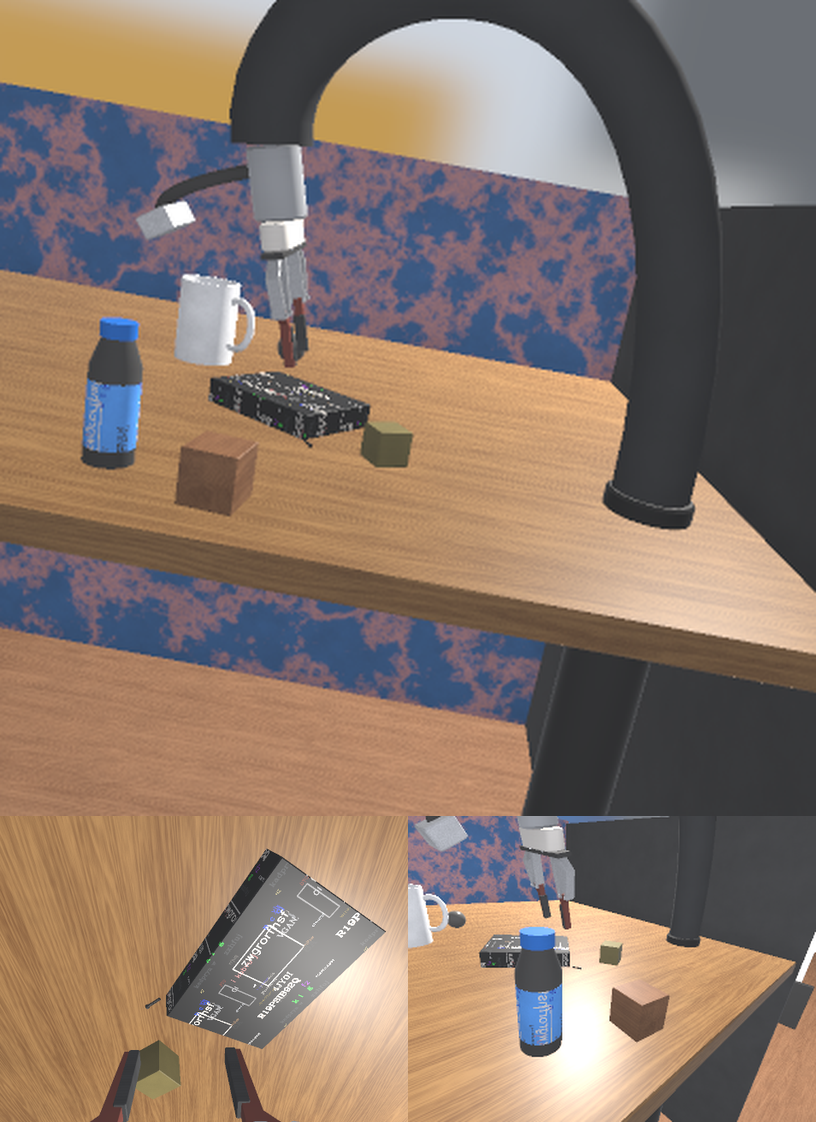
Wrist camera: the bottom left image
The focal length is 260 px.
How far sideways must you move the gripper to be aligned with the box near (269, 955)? right by 0.067 m
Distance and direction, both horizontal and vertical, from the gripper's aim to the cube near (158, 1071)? left by 0.024 m, down by 0.071 m
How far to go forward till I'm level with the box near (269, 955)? 0.051 m
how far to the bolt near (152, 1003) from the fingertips 0.088 m
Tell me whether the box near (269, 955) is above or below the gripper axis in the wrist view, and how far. up by 0.050 m
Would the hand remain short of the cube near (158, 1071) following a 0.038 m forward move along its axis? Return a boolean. true
